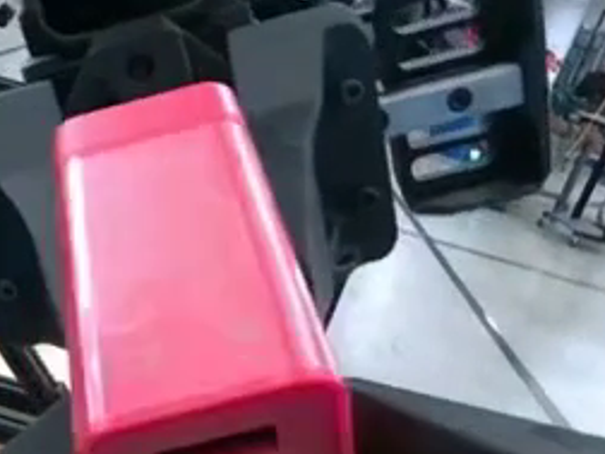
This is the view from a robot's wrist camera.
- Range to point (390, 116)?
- Approx. 19.6 centimeters
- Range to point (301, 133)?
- Approx. 15.8 centimeters
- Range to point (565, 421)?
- Approx. 322.0 centimeters
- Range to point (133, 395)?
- Approx. 7.4 centimeters
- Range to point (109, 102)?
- Approx. 18.7 centimeters
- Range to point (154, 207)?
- Approx. 9.4 centimeters
